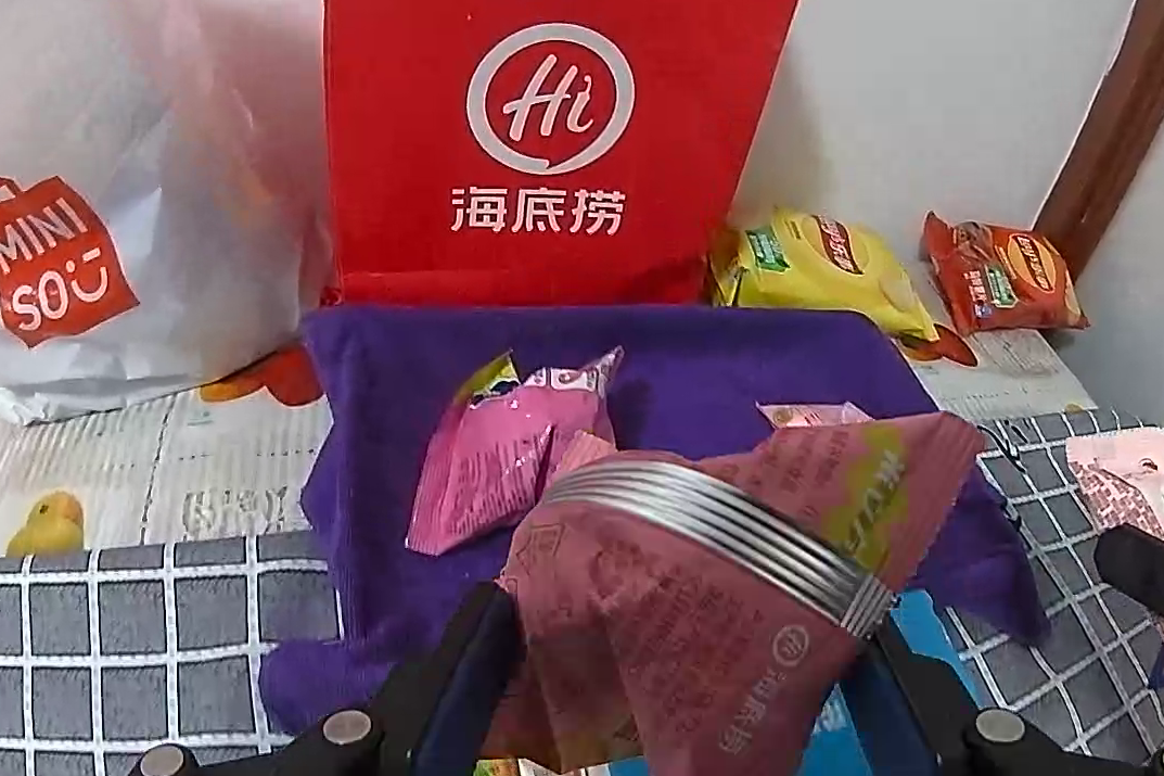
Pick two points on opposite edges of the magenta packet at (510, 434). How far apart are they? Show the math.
Physical span ≈ 12.4 cm
Edge pixels: (412, 513), (619, 347)
Apparent span = √((619 - 412)² + (513 - 347)²) = 265 px
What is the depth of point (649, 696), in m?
0.089
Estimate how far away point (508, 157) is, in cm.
31.7
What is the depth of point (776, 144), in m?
0.494
